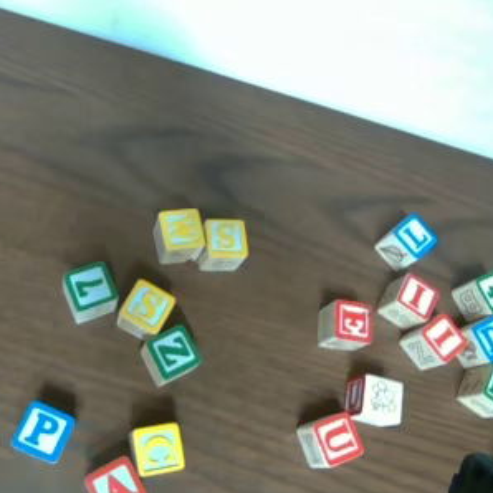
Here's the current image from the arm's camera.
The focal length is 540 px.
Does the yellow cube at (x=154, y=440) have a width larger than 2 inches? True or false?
false
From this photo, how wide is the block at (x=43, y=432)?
1.2 inches
